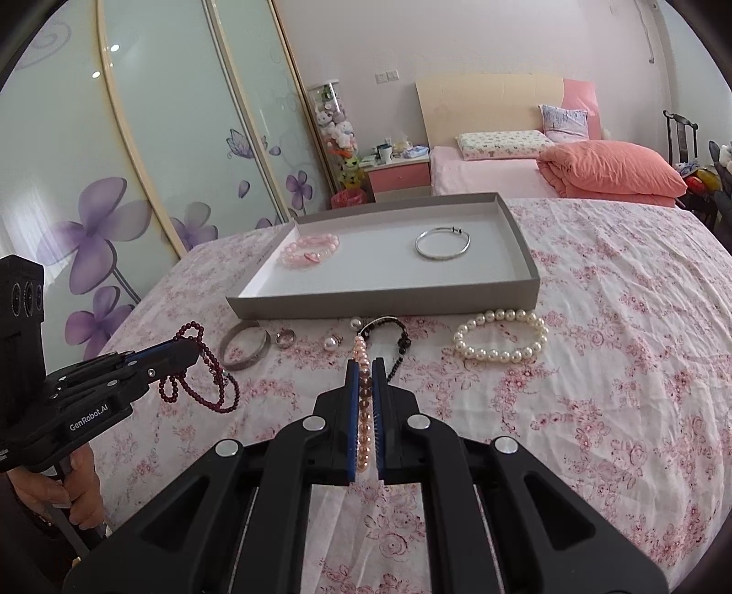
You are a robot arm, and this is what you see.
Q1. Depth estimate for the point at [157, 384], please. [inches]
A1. ~10.3 inches

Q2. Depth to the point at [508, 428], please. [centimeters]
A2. ~15.1 centimeters

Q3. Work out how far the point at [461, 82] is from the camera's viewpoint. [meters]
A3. ~1.508 meters

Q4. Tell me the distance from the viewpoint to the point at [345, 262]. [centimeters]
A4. ~35.3 centimeters

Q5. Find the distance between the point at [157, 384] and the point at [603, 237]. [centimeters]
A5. ~58.6 centimeters

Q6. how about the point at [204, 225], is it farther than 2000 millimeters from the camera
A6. no

